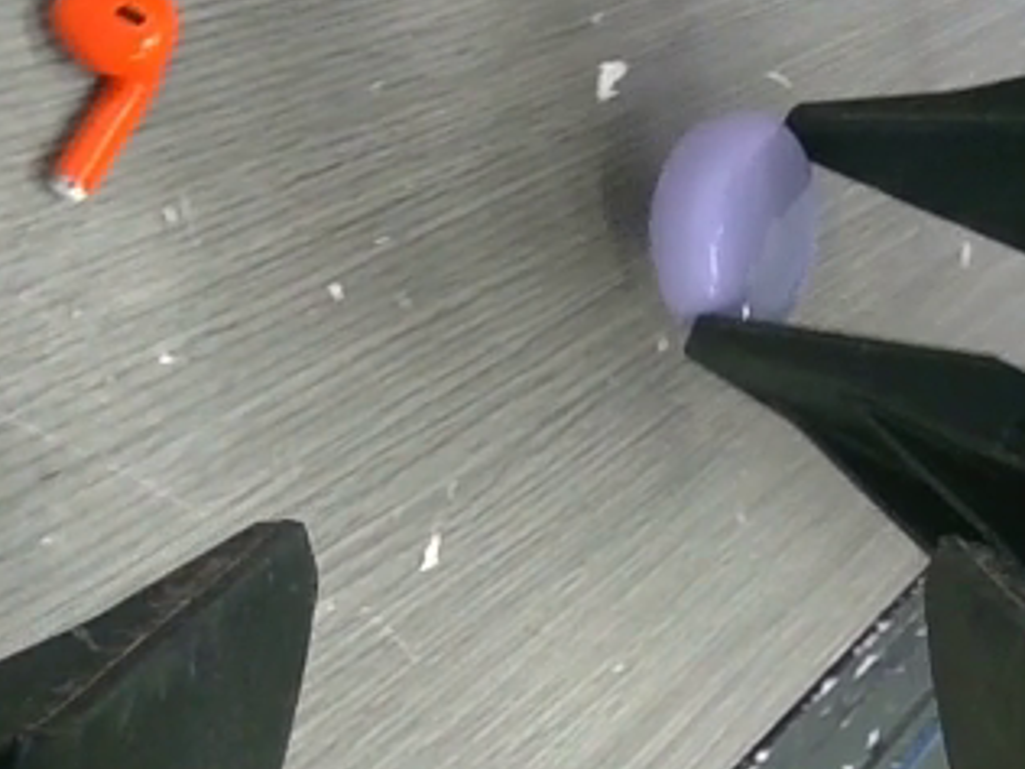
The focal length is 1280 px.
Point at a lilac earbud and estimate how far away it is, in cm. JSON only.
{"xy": [737, 199], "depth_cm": 25.5}
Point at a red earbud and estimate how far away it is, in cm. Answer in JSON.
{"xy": [108, 14], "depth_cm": 17.6}
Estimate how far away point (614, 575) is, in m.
0.30
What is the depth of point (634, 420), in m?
0.29
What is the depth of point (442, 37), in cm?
23.4
